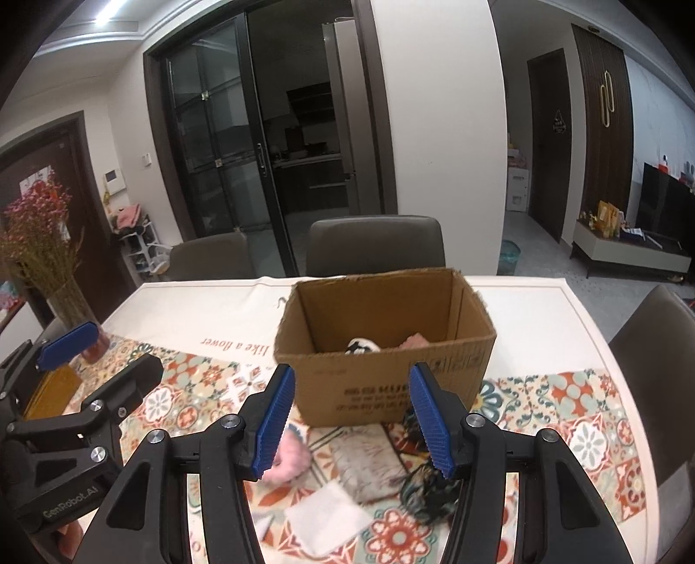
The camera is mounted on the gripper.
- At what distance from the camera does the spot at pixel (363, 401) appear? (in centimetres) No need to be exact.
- 30 centimetres.
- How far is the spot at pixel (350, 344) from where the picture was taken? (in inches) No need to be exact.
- I'd estimate 16 inches.
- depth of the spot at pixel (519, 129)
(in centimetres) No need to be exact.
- The camera is 251 centimetres from the spot at pixel (519, 129).
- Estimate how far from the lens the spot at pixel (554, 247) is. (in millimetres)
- 2112 millimetres from the camera.
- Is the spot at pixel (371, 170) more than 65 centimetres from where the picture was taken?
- yes
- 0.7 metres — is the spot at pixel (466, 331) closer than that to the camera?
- yes
